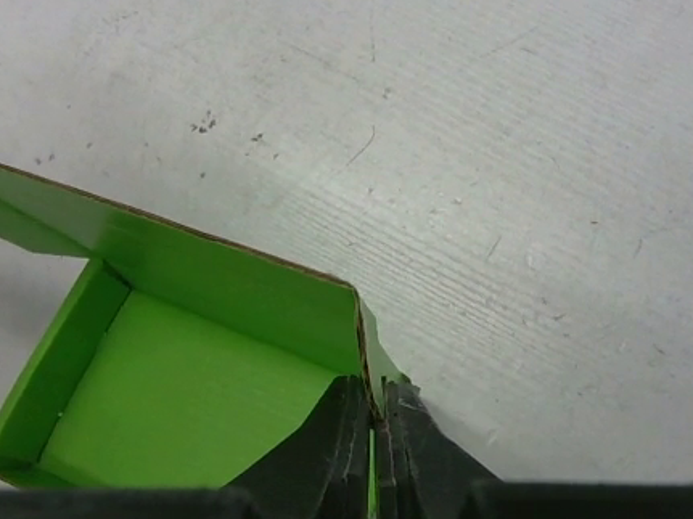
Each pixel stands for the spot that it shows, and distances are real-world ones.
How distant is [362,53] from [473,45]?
0.153ft

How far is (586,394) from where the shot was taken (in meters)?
0.223

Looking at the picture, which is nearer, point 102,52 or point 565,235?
point 565,235

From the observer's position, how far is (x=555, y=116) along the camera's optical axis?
0.248 metres

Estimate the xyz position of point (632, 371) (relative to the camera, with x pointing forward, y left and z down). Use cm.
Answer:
(22.1, -10.3, 4.0)

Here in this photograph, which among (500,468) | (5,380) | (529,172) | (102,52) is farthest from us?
(102,52)

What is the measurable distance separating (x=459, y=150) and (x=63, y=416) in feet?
0.601

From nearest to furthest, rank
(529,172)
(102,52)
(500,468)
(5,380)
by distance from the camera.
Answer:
(500,468), (529,172), (5,380), (102,52)

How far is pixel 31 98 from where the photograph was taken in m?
0.306

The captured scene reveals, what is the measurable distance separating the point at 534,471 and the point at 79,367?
0.174 m

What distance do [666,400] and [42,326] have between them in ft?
0.833

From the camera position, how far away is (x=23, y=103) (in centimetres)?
30.6

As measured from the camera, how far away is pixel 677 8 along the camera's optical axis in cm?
24.6

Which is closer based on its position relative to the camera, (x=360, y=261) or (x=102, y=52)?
(x=360, y=261)

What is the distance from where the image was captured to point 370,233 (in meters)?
0.254

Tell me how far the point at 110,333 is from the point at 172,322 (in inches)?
1.14

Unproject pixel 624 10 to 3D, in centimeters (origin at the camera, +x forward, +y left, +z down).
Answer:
(25.1, -11.1, -9.9)

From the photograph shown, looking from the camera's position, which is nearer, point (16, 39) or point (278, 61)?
point (278, 61)

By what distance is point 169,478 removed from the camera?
227 mm

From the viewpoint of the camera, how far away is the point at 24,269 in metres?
0.287

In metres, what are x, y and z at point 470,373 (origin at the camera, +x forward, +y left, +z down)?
(0.234, -0.046, 0.043)

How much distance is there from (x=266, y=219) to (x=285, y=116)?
4.6 centimetres

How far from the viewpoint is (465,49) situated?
263 mm
